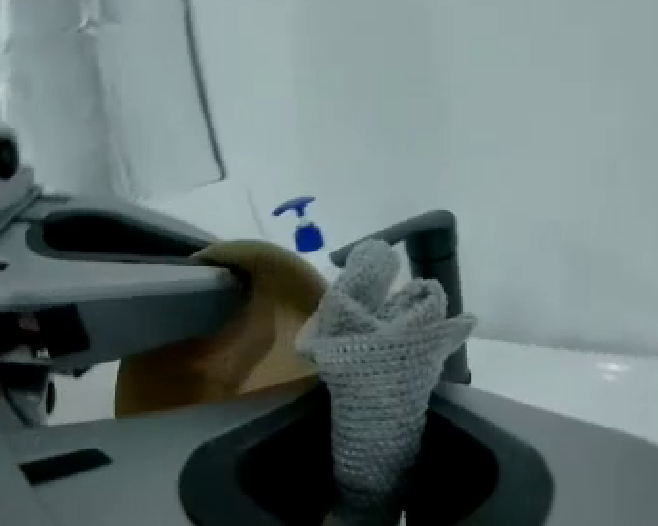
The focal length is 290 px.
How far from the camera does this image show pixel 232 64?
42.5 centimetres

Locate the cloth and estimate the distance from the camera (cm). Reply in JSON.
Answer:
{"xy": [383, 322], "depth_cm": 7.8}

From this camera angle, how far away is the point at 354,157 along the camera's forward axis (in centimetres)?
34.5

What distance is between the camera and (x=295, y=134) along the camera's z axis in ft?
1.310

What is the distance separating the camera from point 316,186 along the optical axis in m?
0.414

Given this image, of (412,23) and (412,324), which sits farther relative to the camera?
(412,23)

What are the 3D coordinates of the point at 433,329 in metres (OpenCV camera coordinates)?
(0.028, 0.019, 0.075)

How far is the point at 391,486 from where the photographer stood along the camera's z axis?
7.2cm

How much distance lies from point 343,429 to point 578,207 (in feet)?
0.859

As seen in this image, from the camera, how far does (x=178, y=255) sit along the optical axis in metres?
0.125

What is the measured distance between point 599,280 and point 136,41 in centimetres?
78.0

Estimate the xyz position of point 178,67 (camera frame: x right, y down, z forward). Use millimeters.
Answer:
(-309, -367, 467)

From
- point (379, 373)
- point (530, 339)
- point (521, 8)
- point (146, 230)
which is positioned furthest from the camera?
point (530, 339)

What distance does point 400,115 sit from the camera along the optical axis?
27.8cm

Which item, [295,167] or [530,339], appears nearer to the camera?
[530,339]

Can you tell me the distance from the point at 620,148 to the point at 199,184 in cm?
64.0

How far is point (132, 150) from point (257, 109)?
24.3 cm

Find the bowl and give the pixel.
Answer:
[272, 339]

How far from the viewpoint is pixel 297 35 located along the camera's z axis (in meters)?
0.316
